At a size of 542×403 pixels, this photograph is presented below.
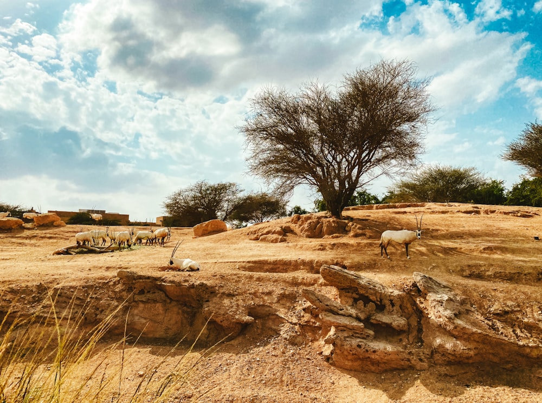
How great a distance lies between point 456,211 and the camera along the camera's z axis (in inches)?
728

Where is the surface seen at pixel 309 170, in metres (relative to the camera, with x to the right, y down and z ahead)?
(1.76, -1.42, 16.12)

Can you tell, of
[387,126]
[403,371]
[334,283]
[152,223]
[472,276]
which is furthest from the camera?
[152,223]

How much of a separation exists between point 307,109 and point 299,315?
11.3 m

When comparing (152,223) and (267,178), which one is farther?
(152,223)

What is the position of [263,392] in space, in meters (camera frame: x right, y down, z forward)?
(-0.12, 3.10, 5.66)

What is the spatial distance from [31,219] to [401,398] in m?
24.3

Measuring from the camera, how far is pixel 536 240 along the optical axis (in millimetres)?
12406

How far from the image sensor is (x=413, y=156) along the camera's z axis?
1603 centimetres

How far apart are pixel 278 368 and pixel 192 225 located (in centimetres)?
2664

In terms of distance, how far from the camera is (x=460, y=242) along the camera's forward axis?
12.3 meters

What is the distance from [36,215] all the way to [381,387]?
75.3ft

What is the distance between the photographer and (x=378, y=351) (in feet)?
20.7

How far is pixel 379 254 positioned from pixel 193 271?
227 inches

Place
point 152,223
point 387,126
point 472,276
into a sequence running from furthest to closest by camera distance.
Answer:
1. point 152,223
2. point 387,126
3. point 472,276

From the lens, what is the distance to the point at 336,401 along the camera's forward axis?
5.62m

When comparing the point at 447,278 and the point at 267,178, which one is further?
the point at 267,178

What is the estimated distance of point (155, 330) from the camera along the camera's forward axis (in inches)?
285

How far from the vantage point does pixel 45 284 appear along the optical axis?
7.67 meters

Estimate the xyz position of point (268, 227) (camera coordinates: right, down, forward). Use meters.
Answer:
(-0.14, 1.23, 16.52)

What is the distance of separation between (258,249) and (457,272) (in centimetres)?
647

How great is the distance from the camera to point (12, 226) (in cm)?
1969

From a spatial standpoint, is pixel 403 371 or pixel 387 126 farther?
pixel 387 126
